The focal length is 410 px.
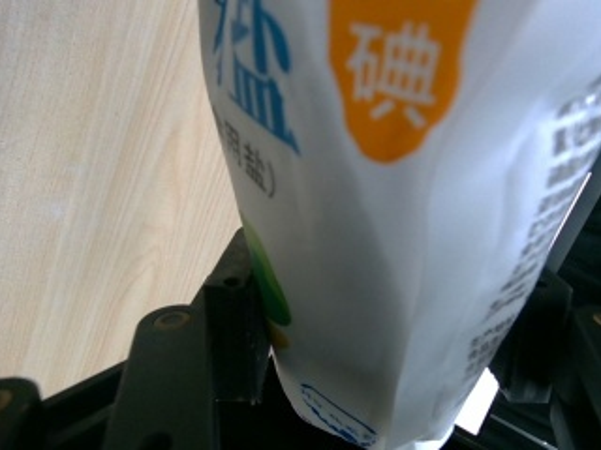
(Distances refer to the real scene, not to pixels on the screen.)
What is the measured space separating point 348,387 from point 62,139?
159 mm

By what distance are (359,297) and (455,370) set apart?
2.5 cm

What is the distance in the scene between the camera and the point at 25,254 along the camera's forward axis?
181 mm

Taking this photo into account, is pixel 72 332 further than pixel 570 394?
Yes

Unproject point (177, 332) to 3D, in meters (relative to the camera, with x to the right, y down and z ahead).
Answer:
(-0.020, 0.018, 0.068)

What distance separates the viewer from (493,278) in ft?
0.185

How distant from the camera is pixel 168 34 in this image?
0.197 metres

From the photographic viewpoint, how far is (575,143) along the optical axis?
47 mm

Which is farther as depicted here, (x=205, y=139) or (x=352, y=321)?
(x=205, y=139)

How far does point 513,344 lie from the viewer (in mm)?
77

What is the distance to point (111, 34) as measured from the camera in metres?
0.173

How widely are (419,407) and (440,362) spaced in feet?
0.044

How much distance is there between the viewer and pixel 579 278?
1696 millimetres

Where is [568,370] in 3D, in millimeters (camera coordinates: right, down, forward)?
(47, 26, 68)

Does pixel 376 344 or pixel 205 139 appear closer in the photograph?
pixel 376 344

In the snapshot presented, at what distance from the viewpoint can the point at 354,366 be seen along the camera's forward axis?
0.072 m

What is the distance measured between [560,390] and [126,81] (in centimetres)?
19.7

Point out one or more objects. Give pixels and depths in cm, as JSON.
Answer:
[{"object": "half-hidden salt bag", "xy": [402, 233], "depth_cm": 5.1}]
